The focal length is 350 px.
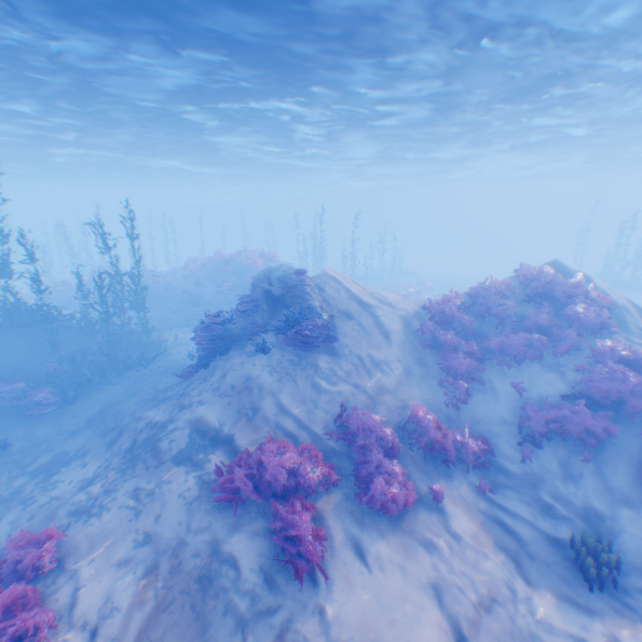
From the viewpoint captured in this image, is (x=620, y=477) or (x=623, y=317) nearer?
(x=620, y=477)

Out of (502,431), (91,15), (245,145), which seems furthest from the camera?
(245,145)

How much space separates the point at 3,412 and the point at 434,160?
127 feet

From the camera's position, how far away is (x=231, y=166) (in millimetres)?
38140

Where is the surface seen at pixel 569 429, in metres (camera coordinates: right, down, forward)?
(6.75, 2.97, 9.20)

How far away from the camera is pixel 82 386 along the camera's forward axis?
14422 mm

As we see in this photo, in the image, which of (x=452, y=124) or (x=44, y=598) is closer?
(x=44, y=598)

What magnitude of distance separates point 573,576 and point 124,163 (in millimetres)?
43318

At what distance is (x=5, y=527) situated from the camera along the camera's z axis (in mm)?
8827

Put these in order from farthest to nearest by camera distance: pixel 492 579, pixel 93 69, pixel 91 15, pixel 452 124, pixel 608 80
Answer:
pixel 452 124 → pixel 608 80 → pixel 93 69 → pixel 91 15 → pixel 492 579

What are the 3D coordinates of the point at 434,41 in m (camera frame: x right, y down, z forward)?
(4.19, -10.28, 12.76)

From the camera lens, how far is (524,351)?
11377 mm

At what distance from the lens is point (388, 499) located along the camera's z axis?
7.50 metres

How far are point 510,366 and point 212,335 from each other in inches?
408

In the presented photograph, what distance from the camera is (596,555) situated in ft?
23.3

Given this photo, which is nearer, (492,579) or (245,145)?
(492,579)

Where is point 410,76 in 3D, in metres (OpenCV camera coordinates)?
(4.07, -11.07, 15.68)

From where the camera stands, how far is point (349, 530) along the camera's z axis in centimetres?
716

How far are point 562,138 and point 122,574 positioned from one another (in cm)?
3700

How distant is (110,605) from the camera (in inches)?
243

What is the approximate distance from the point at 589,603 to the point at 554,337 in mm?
7715

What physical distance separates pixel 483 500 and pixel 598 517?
8.30 feet

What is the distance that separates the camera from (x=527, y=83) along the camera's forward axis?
54.6 ft
